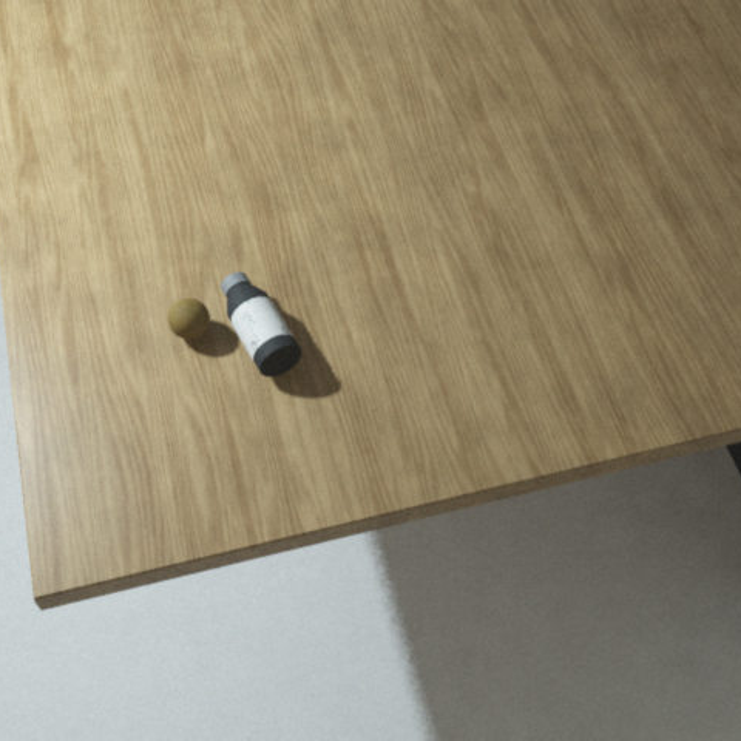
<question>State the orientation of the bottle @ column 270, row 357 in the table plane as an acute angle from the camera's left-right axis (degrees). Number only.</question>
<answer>62</answer>
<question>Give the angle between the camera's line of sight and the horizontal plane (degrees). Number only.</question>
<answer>57</answer>
